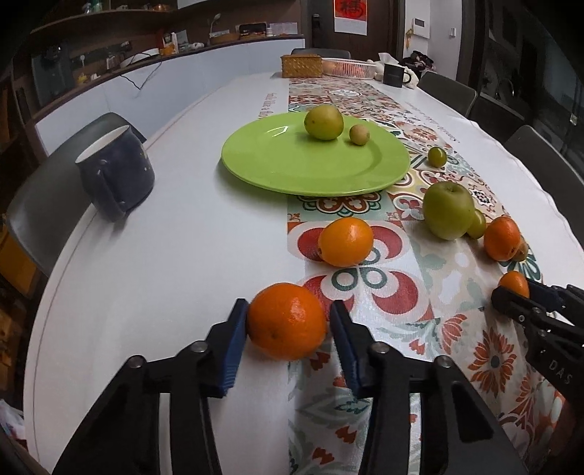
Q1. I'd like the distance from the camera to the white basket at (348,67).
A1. 25.7 in

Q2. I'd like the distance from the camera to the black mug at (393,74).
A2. 24.2 in

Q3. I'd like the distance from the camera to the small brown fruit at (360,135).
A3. 9.6 in

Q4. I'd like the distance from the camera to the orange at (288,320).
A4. 3.7 in

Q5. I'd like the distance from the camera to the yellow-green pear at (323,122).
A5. 9.3 in

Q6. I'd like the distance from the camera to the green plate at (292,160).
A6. 9.3 in

